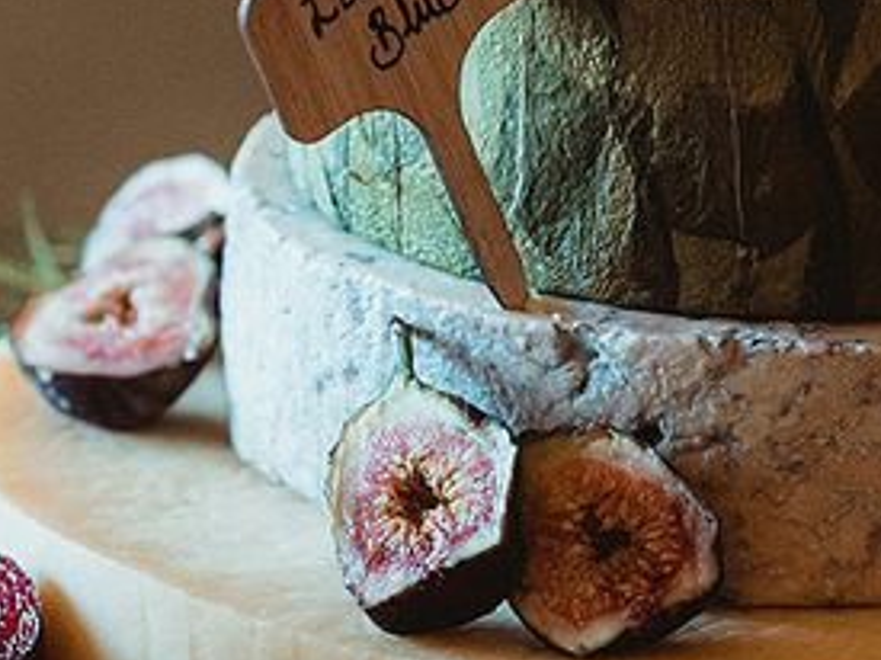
**Question:** Looking at this photo, what's the depth of pixel (802, 635)?
A) 74.3 cm B) 325.3 cm C) 155.5 cm D) 680.7 cm
**Answer:** A) 74.3 cm

**Question:** For this image, determine the depth of the halved fig @ (421, 504).
A) 159.7 cm B) 72.9 cm
**Answer:** B) 72.9 cm

**Question:** Distance of the leaf-wrapped green cheese @ (764, 88) from the lens?
A) 35.8 cm B) 17.5 cm C) 73.5 cm
**Answer:** C) 73.5 cm

**Question:** Depth reading at the cheese tower @ (735, 296)?
A) 112.8 cm B) 170.0 cm C) 256.1 cm D) 74.9 cm
**Answer:** D) 74.9 cm

**Question:** Tell me the distance between the camera and pixel (514, 651).
A) 73.2 cm B) 42.7 cm C) 24.9 cm D) 125.6 cm
**Answer:** A) 73.2 cm

**Question:** What is the true 3D distance from the halved fig @ (421, 504) to the cheese tower @ (735, 296)?
A) 6.8 cm B) 4.6 cm C) 9.9 cm
**Answer:** A) 6.8 cm

